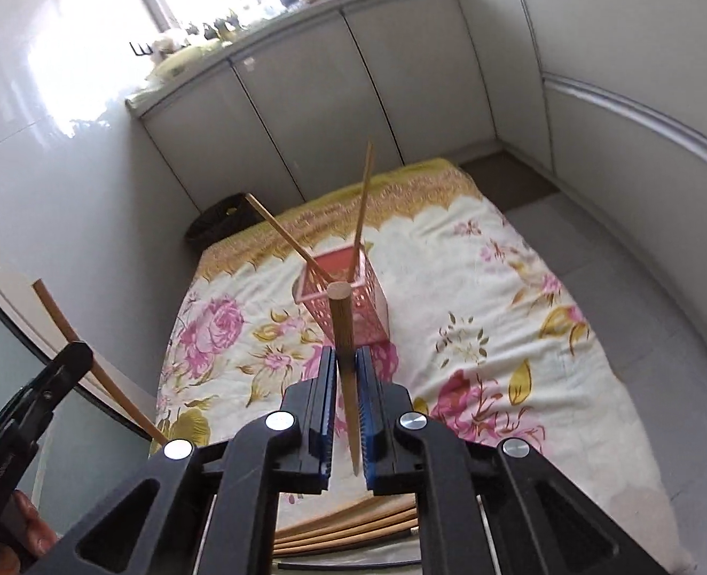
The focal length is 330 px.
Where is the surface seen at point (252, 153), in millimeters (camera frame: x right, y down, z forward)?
(-363, -479, 1077)

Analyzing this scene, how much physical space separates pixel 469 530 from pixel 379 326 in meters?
0.329

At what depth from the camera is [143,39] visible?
968 millimetres

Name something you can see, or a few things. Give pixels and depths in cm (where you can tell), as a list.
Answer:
- floral cloth (486, 309): 36.4 cm
- pink basket (359, 298)

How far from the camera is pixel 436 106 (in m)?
1.037

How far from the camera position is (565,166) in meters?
0.760

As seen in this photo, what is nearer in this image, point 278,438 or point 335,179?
point 278,438

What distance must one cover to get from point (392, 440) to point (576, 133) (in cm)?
89.1

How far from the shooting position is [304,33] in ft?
2.695

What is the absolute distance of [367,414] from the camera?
0.088 m

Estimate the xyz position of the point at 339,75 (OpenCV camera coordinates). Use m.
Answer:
(-0.042, -0.704, 0.935)

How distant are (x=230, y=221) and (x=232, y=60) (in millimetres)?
557

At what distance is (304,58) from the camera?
88.0 centimetres

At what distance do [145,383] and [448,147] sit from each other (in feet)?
4.150

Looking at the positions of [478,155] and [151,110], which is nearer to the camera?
[151,110]

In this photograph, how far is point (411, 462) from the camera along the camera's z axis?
0.234 feet

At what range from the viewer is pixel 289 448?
0.075m

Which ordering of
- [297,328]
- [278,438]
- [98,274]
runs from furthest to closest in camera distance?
[98,274] → [297,328] → [278,438]
